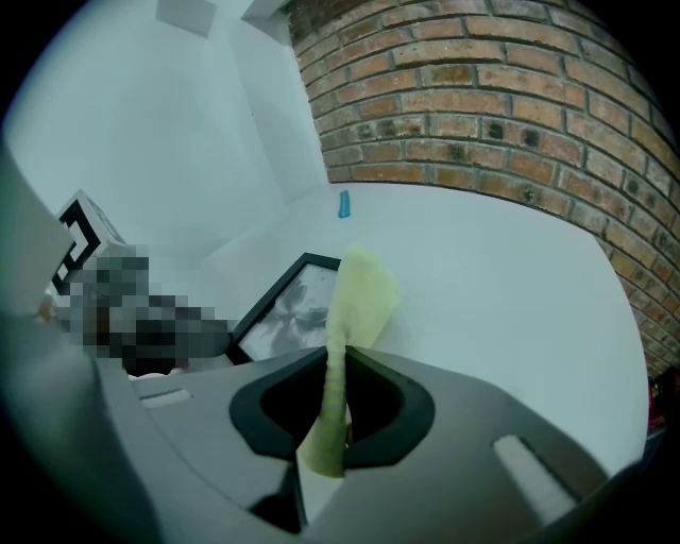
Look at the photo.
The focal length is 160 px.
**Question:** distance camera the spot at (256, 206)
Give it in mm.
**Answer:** Roughly 413 millimeters.

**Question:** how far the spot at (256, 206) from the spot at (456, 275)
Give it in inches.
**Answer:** Roughly 19.2 inches.

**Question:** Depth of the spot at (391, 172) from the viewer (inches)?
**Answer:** Roughly 15.5 inches.

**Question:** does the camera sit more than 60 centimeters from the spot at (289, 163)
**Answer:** No.

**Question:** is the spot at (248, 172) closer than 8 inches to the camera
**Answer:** No.

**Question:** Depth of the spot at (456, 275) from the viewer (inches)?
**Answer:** Roughly 5.8 inches.

